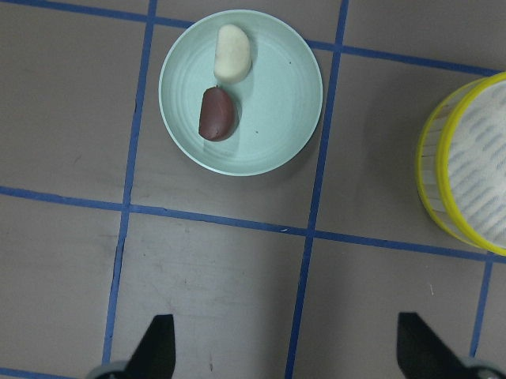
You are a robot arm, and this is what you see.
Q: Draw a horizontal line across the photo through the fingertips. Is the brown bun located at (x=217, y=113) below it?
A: No
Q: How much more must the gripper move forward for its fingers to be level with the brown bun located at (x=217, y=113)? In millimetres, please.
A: 284 mm
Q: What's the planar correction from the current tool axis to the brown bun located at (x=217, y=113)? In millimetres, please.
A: Left: 57 mm, up: 120 mm
